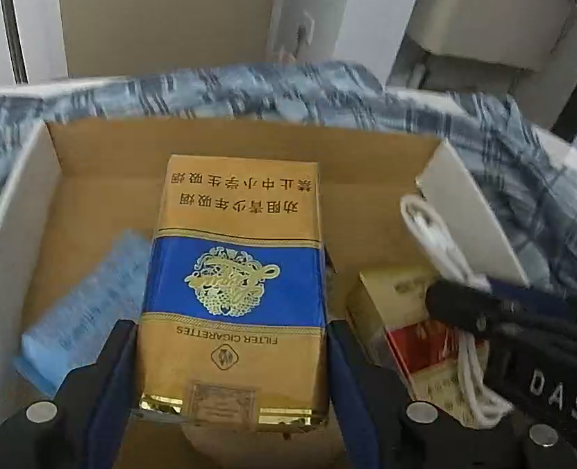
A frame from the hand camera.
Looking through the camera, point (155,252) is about 119 mm away.
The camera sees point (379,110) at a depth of 311 mm.
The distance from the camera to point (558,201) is 252 mm.
